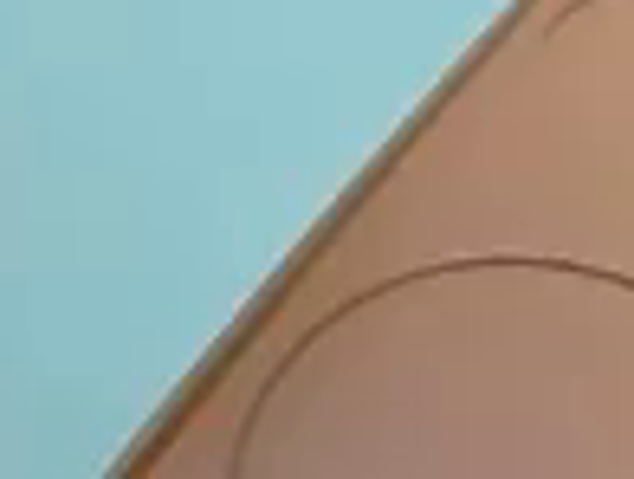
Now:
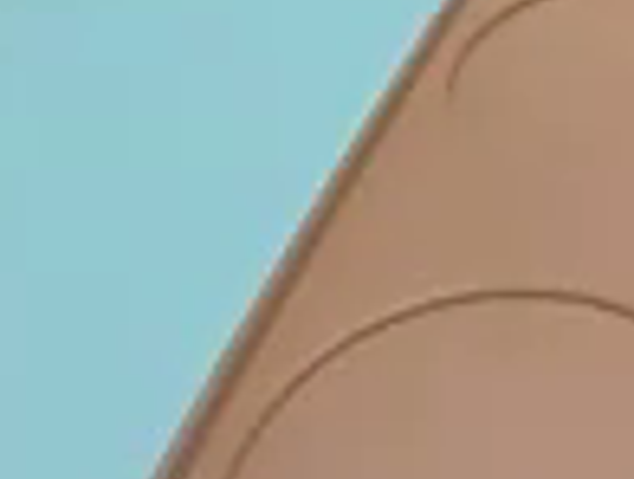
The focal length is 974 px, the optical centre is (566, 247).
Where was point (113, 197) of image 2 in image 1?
[156, 50]
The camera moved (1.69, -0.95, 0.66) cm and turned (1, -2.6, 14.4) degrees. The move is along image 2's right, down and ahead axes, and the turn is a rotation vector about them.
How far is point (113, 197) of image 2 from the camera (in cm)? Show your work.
Same point in image 1: (156, 50)
Lens distortion: too large to triangulate
Depth by eye ≈ 30.4 cm
